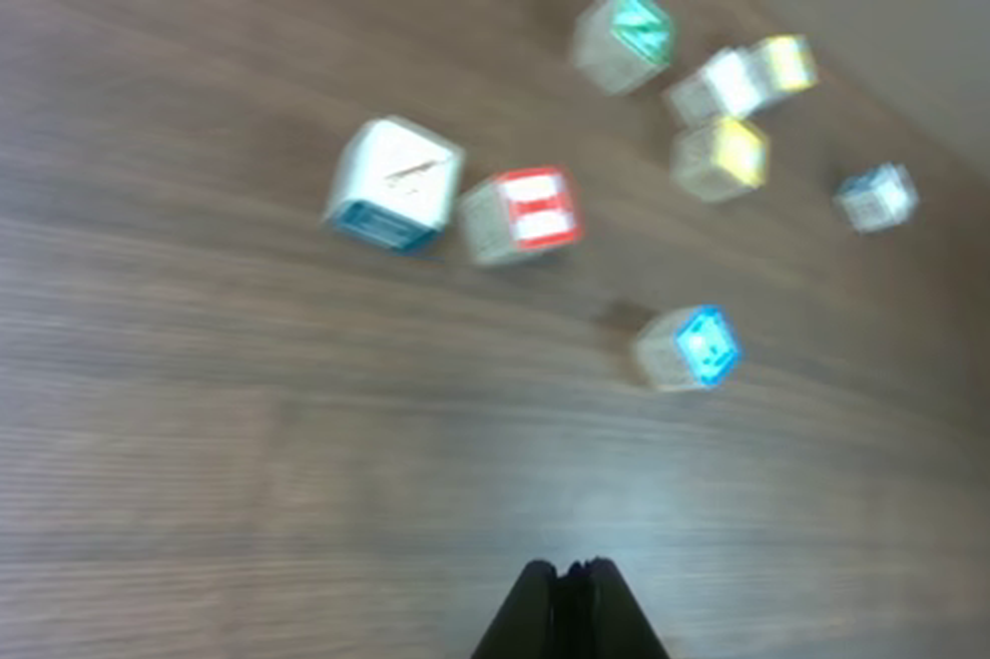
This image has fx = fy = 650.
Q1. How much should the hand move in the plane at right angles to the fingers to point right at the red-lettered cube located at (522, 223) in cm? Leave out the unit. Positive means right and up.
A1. [-1.9, +1.1]

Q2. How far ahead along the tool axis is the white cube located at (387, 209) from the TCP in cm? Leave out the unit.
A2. 14.3

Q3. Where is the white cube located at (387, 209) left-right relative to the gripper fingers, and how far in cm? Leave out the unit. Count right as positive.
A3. -6.1

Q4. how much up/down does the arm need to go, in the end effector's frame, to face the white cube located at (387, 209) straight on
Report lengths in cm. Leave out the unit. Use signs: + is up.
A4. +2.4

